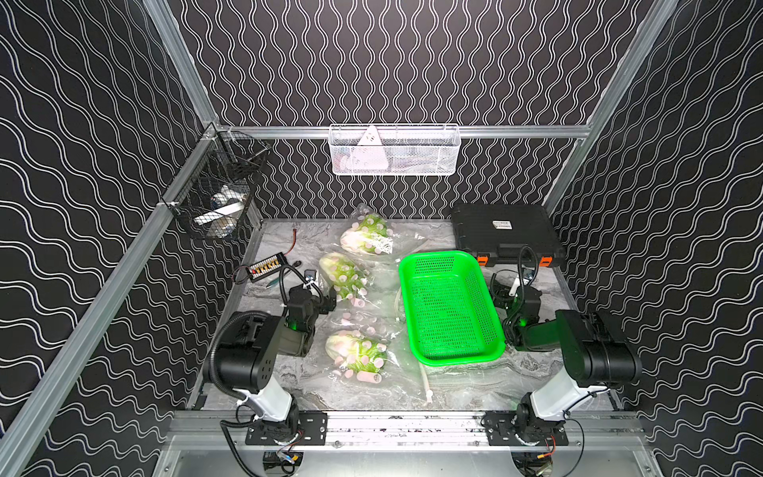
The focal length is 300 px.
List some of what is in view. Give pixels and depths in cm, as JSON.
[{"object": "black tool case", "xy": [498, 234], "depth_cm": 110.1}, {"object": "aluminium base rail", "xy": [460, 427], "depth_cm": 76.8}]
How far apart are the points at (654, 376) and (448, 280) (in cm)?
57.5
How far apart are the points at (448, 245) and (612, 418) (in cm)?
69.5
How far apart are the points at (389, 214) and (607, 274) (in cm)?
77.3
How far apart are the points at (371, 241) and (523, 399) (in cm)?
65.5
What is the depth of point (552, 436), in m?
0.741
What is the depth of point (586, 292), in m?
0.976
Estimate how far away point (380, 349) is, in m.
0.783
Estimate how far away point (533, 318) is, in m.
0.756
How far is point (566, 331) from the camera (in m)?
0.521
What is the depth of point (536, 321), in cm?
76.0
